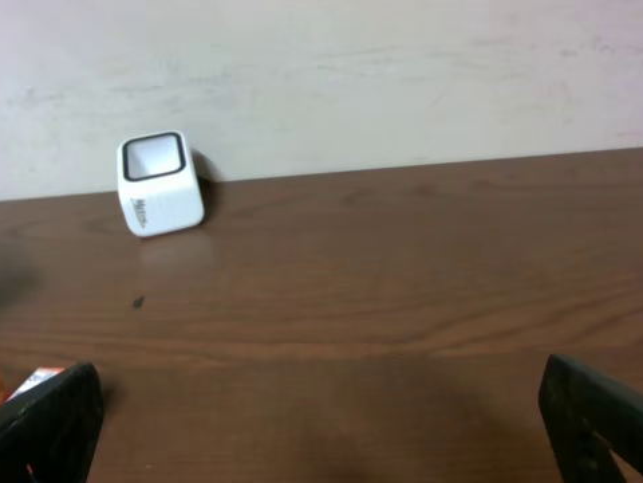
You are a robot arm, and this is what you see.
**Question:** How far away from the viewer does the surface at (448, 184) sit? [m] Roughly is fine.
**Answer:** Approximately 0.54 metres.

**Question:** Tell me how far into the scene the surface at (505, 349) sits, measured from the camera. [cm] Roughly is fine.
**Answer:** The depth is 31 centimetres.

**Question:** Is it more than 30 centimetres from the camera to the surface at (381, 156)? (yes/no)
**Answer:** Yes.

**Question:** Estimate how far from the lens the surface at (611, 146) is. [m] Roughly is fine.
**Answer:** The surface at (611, 146) sits about 0.58 metres away.

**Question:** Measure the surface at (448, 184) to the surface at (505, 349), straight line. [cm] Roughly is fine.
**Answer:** approx 27 centimetres

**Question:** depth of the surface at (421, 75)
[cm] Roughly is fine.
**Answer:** I'd say 54 centimetres.

